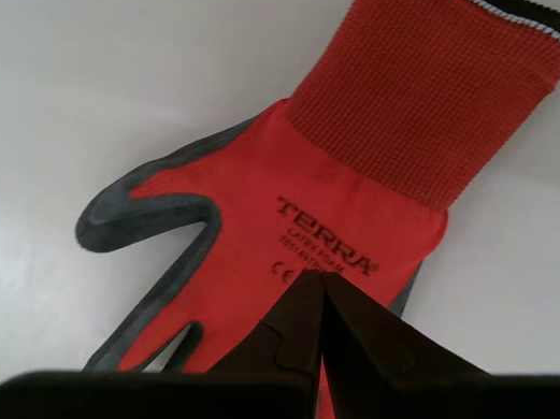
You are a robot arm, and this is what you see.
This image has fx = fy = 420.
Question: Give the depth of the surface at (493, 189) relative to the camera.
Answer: 6.4in

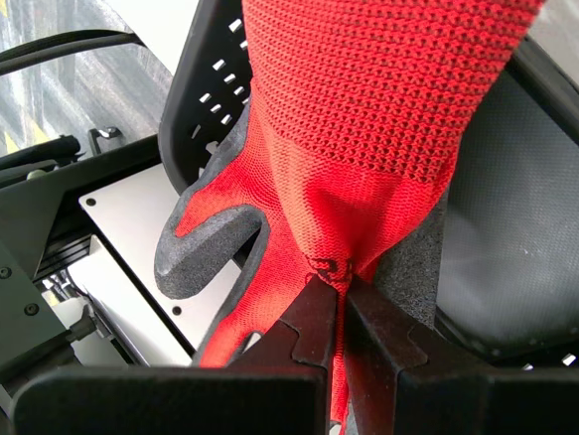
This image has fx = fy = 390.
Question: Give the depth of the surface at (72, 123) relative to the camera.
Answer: 82.0in

